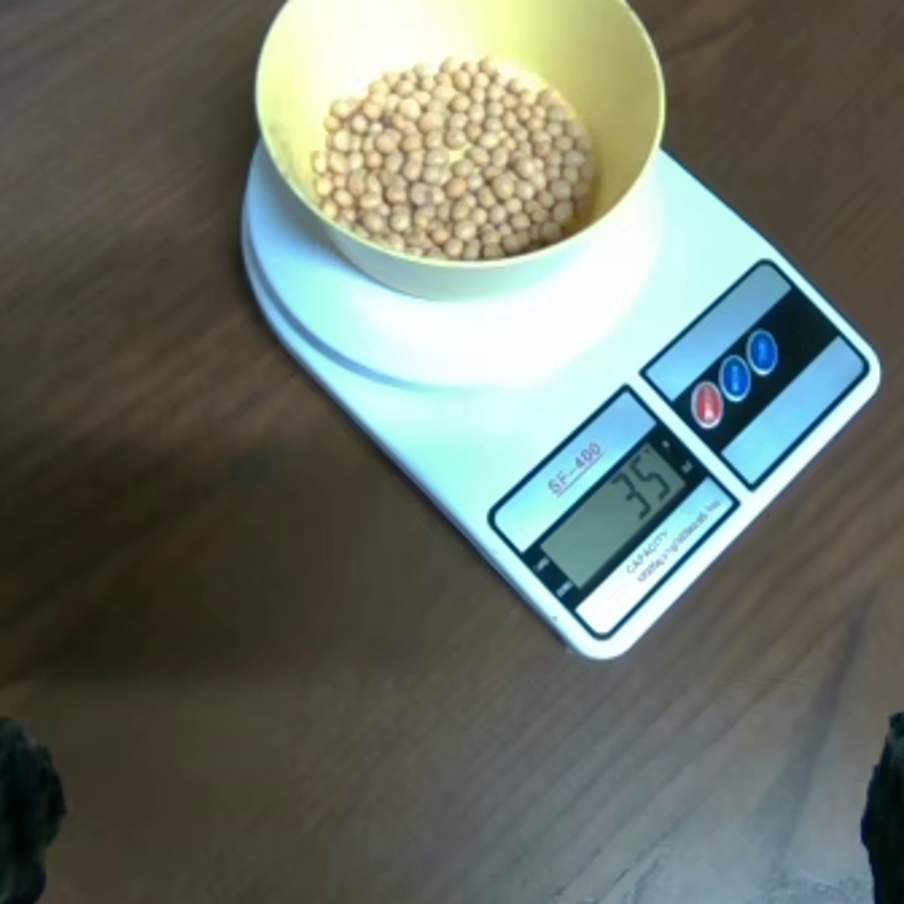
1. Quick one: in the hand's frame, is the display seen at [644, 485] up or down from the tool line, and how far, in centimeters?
down 5.9 centimeters
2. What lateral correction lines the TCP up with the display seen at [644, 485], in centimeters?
right 5.8 centimeters
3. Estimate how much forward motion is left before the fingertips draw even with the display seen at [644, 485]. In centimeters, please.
approximately 18.5 centimeters
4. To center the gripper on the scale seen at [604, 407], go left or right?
right
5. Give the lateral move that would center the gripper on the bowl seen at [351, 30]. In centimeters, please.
left 3.7 centimeters
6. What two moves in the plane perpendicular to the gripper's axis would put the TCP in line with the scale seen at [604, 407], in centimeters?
right 4.6 centimeters / down 3.7 centimeters
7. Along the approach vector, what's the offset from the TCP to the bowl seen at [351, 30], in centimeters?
approximately 23.7 centimeters
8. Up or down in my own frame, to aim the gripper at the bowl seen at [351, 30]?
up
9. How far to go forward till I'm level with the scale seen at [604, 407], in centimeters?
approximately 20.0 centimeters
